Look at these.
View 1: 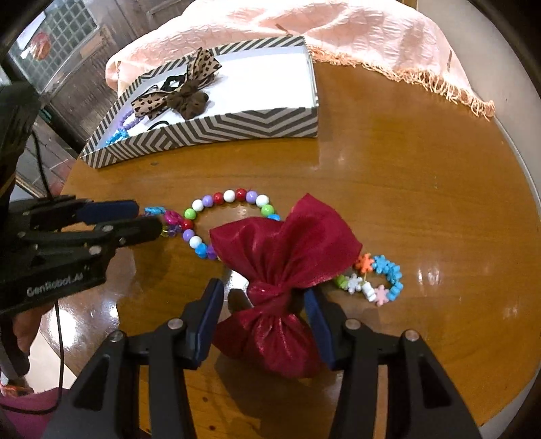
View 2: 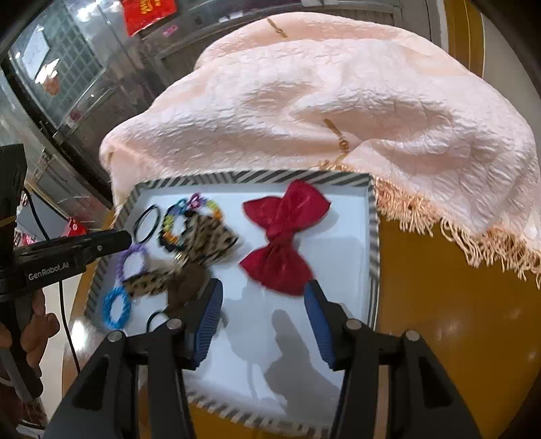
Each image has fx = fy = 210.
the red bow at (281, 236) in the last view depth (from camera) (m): 0.186
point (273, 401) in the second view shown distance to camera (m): 0.132
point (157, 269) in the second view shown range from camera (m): 0.199
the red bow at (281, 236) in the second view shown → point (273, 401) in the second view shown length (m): 0.150
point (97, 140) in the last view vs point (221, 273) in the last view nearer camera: point (221, 273) in the last view
